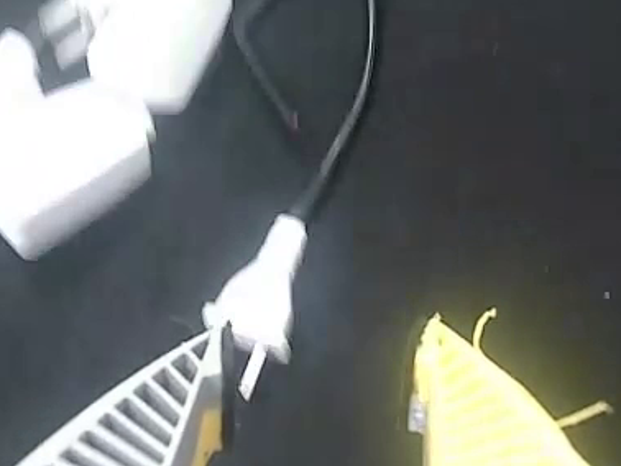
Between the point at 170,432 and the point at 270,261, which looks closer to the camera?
the point at 170,432

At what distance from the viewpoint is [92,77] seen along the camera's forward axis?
0.243 meters

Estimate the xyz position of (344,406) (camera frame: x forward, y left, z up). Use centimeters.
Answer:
(20.5, -0.9, -4.8)

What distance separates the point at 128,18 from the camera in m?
0.239

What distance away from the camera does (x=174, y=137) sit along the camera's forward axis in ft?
0.820

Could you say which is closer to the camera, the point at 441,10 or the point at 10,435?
the point at 10,435

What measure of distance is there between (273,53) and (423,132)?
0.062 m

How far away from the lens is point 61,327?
8.58 inches

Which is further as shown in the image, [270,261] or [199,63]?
[199,63]

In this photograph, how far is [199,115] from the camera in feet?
0.834

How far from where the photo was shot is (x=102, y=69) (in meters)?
0.238

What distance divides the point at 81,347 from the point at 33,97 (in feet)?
0.270

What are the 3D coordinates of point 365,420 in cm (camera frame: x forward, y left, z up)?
(20.3, -1.5, -5.1)

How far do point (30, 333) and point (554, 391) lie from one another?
15.0 cm

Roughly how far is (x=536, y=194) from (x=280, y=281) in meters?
0.089

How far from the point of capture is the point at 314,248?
229 millimetres

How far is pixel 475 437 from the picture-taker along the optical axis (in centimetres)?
10.2

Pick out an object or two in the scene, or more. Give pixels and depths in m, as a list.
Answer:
- loose plug (258,310): 0.206 m
